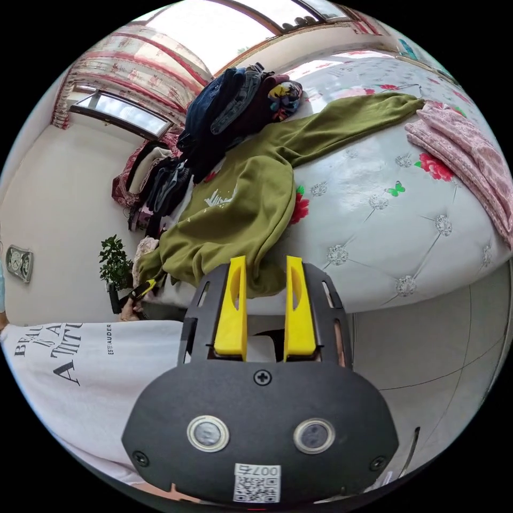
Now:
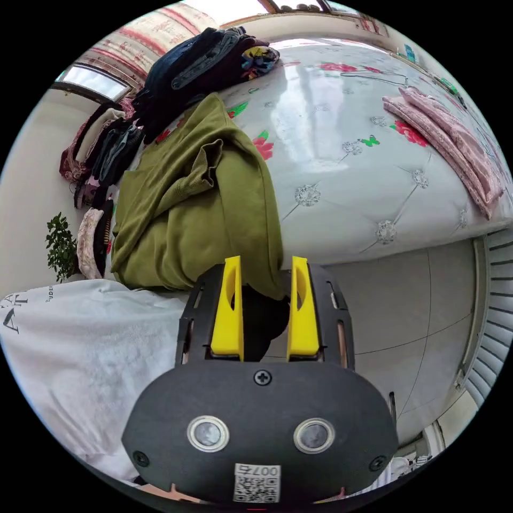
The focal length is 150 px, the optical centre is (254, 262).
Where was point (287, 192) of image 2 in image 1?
[320, 251]
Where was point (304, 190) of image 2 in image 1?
[334, 250]
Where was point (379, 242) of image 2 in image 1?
[400, 295]
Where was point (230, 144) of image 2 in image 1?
moved
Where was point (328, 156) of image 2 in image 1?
[357, 213]
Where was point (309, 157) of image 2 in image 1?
[340, 214]
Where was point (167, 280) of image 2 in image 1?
hidden
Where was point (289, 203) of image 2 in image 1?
[322, 261]
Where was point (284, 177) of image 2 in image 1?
[317, 236]
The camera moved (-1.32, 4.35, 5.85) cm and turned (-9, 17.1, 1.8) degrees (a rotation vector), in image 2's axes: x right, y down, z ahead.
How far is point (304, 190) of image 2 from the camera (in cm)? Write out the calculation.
In image 1: (334, 250)
Lens distortion: too large to triangulate
Depth by eye ≈ 20.6 cm
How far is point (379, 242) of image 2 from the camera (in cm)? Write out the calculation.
In image 1: (400, 295)
Lens distortion: too large to triangulate
Depth by eye ≈ 17.7 cm
